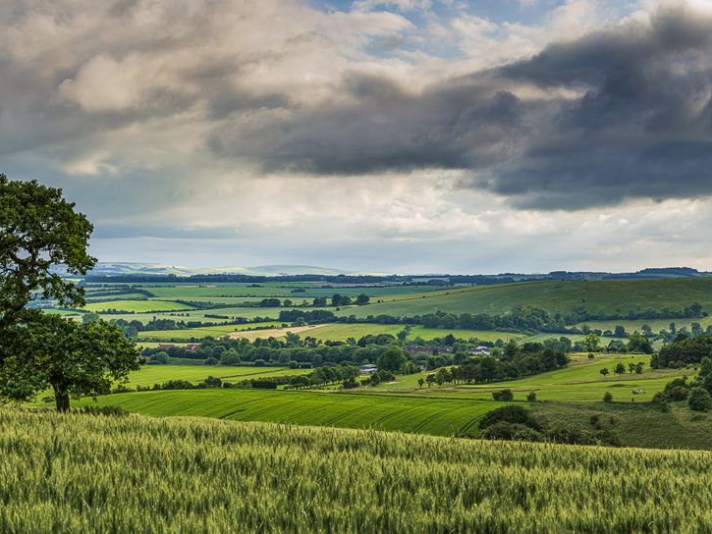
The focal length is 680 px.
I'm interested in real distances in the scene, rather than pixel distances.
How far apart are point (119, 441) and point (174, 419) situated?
19.0 ft

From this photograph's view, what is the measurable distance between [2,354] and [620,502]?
25818 mm

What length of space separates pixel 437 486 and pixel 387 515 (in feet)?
6.50

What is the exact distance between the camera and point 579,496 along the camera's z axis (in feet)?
25.7

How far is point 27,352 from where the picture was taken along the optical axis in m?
26.4

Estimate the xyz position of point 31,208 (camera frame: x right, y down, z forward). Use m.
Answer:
(-12.49, -2.24, 26.16)

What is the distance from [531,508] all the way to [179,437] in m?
7.84

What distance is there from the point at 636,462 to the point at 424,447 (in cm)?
372

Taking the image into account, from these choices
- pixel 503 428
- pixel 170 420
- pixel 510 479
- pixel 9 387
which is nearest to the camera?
pixel 510 479

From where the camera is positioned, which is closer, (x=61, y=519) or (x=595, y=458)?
(x=61, y=519)

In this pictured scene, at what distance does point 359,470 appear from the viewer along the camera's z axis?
8727 millimetres

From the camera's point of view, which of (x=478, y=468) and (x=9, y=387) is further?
(x=9, y=387)

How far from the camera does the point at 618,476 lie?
9.62 metres

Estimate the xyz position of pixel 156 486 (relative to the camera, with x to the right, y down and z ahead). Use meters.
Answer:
(-2.08, 2.29, 7.07)

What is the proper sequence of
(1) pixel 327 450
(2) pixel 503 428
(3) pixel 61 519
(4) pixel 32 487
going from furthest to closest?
(2) pixel 503 428 → (1) pixel 327 450 → (4) pixel 32 487 → (3) pixel 61 519

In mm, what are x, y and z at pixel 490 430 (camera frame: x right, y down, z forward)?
(15217, 18513, 76342)

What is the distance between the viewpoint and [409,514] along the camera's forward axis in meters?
6.17

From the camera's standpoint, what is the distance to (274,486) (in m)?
7.66

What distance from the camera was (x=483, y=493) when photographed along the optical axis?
7.80m

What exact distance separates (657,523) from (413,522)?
8.03ft

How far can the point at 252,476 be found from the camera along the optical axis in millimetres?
7786

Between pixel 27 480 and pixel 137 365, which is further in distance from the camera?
pixel 137 365

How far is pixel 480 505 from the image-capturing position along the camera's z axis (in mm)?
6789
